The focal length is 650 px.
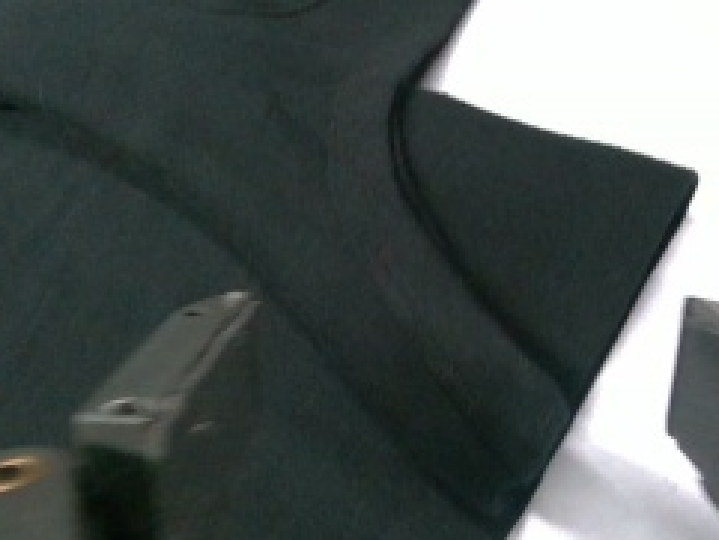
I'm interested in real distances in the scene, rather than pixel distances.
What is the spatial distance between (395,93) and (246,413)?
117 mm

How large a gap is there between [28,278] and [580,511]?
0.641ft

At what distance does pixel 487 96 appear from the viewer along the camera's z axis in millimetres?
181

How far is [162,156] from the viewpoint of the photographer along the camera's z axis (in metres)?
0.220

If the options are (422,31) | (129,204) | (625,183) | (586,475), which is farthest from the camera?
(129,204)

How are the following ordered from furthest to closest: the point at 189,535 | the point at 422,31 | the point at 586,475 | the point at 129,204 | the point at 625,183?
the point at 129,204 > the point at 422,31 > the point at 625,183 > the point at 586,475 > the point at 189,535

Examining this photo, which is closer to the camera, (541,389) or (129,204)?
(541,389)

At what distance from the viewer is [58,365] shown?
203mm

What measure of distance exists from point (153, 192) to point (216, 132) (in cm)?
3.1

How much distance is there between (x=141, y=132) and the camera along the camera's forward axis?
0.229 metres

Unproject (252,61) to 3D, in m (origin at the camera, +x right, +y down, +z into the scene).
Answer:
(-0.036, -0.071, 0.223)

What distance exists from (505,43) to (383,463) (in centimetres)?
12.3

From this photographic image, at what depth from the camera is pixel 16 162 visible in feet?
0.880

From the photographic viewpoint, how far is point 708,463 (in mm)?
84

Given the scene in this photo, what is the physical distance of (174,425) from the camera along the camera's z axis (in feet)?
0.227

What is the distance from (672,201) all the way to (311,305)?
0.289 feet

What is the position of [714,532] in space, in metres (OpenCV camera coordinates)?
(0.064, 0.047, 0.111)

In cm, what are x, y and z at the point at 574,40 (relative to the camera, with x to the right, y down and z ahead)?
(5.9, -6.3, 17.6)

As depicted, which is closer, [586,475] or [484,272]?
[586,475]

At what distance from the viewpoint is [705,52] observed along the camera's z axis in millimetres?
156

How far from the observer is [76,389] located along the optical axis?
0.637ft

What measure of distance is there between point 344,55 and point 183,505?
0.166m

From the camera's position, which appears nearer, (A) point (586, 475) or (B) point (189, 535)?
(B) point (189, 535)
